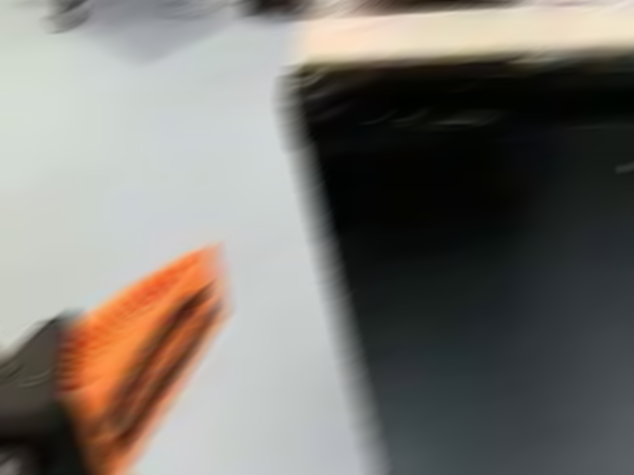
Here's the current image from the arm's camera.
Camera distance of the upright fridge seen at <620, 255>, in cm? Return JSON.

{"value_cm": 40.0}

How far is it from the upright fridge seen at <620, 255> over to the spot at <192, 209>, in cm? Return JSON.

{"value_cm": 113.4}

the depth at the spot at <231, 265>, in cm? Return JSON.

{"value_cm": 129.1}

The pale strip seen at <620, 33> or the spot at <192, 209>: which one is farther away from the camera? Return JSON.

{"value": "spot at <192, 209>"}

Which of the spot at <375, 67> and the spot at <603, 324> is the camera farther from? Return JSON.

{"value": "spot at <603, 324>"}

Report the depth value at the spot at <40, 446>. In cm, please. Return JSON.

{"value_cm": 13.1}

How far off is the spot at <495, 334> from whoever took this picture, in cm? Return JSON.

{"value_cm": 48.8}

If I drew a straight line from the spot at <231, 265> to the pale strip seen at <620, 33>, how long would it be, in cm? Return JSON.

{"value_cm": 105.2}

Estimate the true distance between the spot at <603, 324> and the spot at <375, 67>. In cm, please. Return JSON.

{"value_cm": 30.6}

